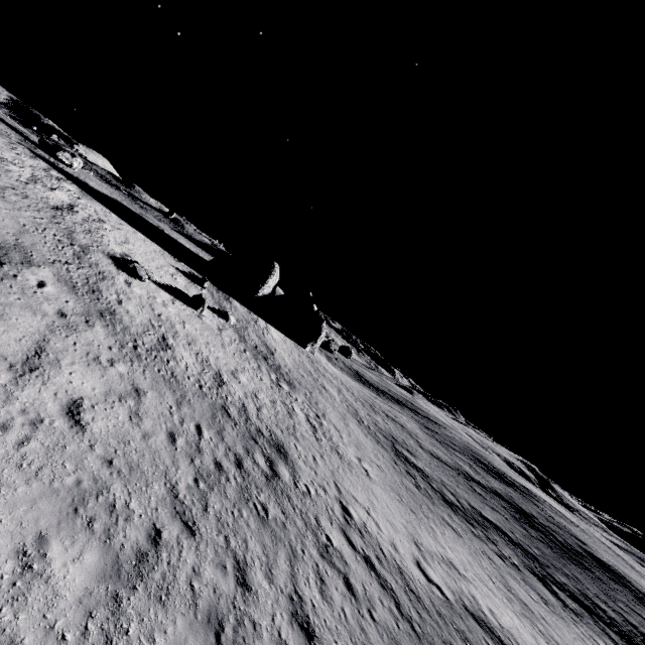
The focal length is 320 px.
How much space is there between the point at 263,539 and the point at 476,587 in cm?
1500

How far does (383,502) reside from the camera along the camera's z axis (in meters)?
20.2

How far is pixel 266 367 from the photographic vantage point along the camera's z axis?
28.4 m

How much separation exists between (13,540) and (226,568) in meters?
4.77

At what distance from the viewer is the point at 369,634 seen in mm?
9977

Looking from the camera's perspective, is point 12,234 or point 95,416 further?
point 12,234

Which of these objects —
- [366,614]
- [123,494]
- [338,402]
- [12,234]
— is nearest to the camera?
[123,494]

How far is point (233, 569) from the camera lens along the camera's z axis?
8617 mm

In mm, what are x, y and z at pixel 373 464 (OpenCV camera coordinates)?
(4049, 11265, 25656)

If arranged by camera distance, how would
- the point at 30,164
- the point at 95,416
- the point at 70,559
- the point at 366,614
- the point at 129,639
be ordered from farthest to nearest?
the point at 30,164 → the point at 366,614 → the point at 95,416 → the point at 70,559 → the point at 129,639

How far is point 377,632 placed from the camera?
10273 millimetres

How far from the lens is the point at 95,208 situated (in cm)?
2603

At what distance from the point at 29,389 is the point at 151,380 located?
15.9ft

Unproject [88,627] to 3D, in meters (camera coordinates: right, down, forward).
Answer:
(-4.07, 5.30, 5.61)

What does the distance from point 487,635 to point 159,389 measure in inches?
705

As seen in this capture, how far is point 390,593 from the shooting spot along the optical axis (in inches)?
494

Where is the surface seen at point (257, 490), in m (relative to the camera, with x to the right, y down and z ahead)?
(-2.50, 6.45, 12.40)

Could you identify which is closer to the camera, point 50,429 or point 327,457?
point 50,429

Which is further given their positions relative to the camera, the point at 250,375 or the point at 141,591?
the point at 250,375

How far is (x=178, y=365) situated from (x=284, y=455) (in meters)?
7.10

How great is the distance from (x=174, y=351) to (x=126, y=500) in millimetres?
10107

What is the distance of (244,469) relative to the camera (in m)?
13.0

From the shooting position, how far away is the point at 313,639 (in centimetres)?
852
